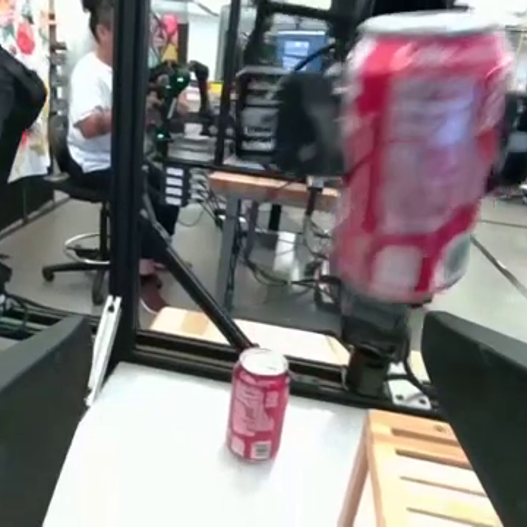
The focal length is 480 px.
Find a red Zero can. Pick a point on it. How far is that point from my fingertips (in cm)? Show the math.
Where the fingertips would meet: pixel (257, 346), depth ≈ 10.9 cm
Red Zero can: pixel (262, 371), depth ≈ 51.6 cm
Ahead = object depth − fingertip depth = 51.6 − 10.9 = 40.7 cm
Right of the fingertips ≈ 4.5 cm
Down from the fingertips ≈ 9.6 cm
Straight-line distance = √(ahead² + right² + down²) = √(40.7² + 4.5² + 9.6²) = 42.1 cm
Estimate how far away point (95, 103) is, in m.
2.17
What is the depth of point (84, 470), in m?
0.53
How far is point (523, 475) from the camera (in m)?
0.08
